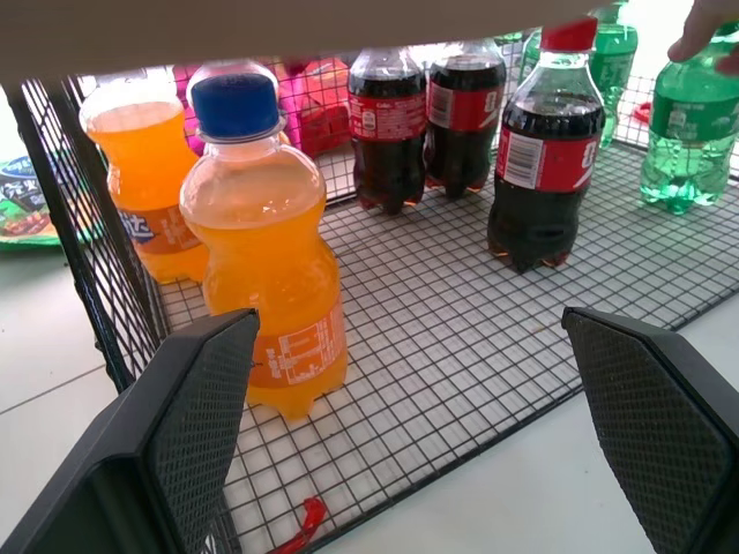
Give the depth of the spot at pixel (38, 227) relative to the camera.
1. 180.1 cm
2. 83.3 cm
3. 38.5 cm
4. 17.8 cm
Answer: 3.
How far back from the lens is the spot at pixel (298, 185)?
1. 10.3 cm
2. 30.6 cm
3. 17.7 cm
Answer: 3.
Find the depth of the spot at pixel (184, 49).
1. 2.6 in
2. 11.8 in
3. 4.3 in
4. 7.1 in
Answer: 3.
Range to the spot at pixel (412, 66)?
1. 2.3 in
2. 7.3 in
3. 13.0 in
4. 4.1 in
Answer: 3.
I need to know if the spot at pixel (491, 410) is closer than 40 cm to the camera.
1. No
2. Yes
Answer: 2.
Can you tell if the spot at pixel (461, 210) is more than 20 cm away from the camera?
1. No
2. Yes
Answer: 2.
